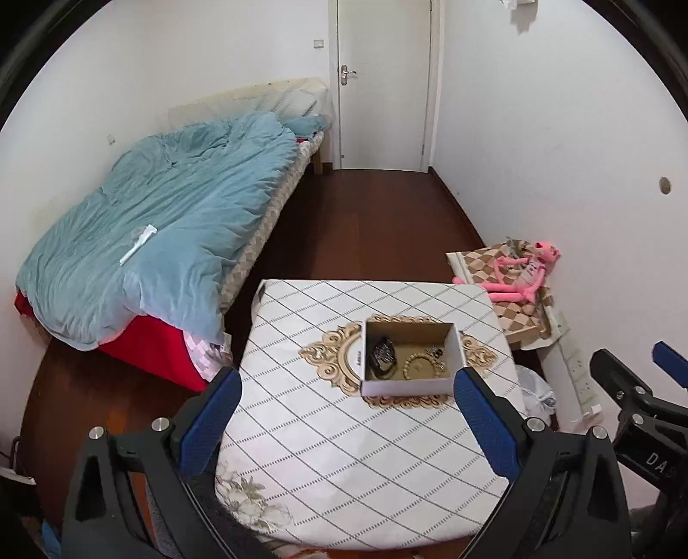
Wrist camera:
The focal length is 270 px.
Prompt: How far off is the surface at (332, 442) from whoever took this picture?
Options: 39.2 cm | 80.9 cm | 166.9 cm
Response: 39.2 cm

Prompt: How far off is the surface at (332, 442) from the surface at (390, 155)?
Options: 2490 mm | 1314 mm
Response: 2490 mm

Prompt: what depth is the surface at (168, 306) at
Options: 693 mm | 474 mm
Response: 474 mm

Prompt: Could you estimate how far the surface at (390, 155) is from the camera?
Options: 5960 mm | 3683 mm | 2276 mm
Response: 2276 mm

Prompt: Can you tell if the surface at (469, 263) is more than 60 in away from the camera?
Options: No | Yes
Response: No

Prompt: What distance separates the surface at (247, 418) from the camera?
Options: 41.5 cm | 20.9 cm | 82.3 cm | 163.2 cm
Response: 41.5 cm

